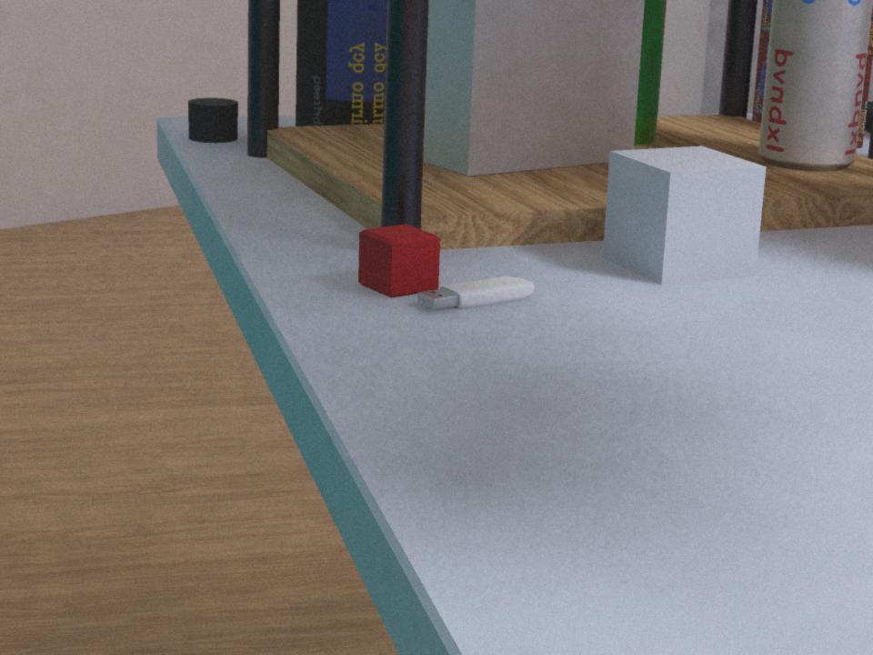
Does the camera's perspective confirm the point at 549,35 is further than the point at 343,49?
No

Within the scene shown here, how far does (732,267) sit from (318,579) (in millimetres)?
1233

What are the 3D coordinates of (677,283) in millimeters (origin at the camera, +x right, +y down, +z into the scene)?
(107, -19, 732)

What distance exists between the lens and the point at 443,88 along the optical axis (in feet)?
2.833

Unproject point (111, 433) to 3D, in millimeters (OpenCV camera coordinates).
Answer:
(-456, 149, 2326)

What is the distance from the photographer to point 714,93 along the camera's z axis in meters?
4.761

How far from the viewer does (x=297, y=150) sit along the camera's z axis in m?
0.909

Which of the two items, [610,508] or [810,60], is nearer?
[610,508]

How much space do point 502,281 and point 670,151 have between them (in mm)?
121

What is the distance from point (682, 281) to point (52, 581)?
4.257 feet

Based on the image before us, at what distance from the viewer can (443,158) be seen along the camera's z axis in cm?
87.2

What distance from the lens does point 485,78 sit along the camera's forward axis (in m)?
0.845

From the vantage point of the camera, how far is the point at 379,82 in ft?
3.285

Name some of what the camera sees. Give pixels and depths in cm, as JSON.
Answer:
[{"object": "cap", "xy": [213, 120], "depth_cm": 100.3}, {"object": "cube", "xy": [683, 214], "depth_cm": 72.3}]

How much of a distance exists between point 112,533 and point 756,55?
10.138ft

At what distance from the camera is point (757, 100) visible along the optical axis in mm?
1135

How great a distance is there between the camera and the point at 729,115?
3.535 ft

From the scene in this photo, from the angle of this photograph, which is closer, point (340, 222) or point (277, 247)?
point (277, 247)
